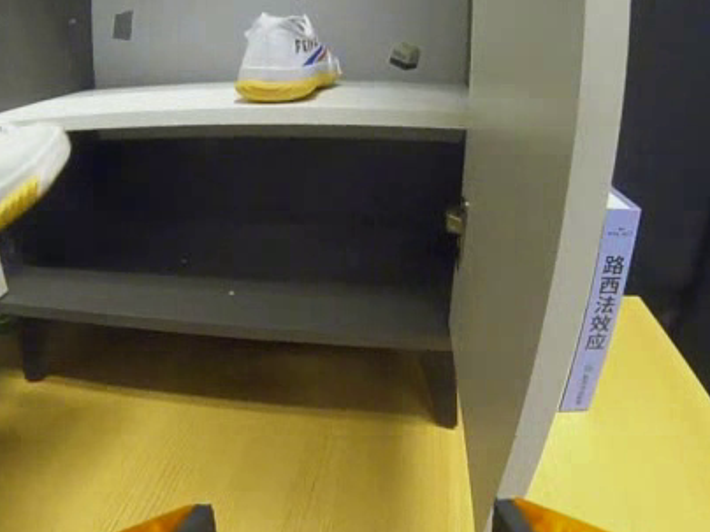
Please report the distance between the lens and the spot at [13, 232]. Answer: 21.4 in
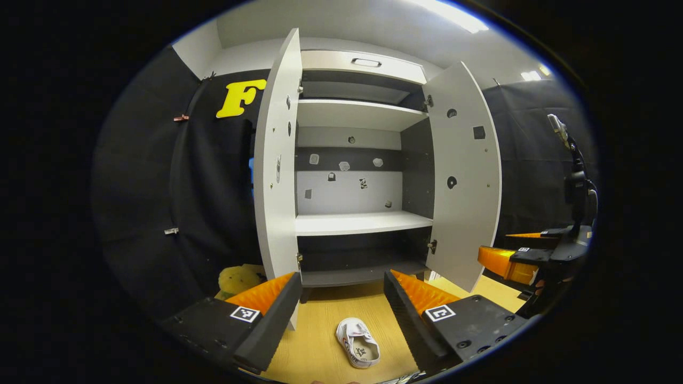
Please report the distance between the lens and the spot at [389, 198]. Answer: 30.5 in
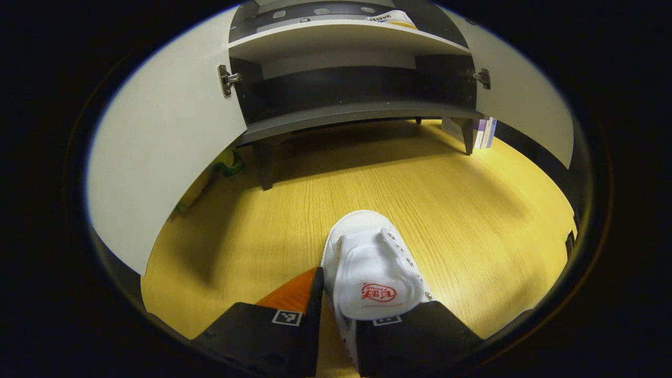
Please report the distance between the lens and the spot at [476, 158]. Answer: 11.8 in
